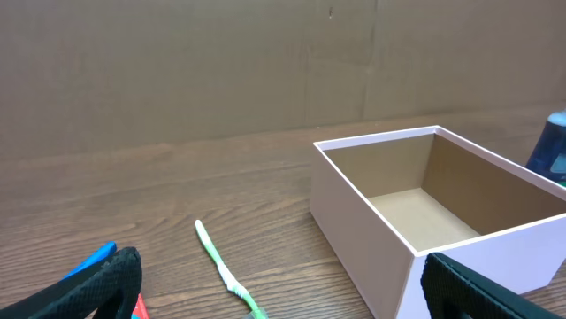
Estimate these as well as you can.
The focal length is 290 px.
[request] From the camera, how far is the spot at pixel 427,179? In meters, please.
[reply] 0.424 m.
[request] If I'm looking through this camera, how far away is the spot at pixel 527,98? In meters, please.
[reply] It's roughly 0.787 m from the lens.
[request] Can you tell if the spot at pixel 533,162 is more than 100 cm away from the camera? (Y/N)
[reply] N
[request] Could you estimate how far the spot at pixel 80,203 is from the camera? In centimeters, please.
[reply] 41.1 cm, roughly.
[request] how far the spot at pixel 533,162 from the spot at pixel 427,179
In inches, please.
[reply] ~8.1 in
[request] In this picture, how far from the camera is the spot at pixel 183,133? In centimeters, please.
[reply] About 58.7 cm.
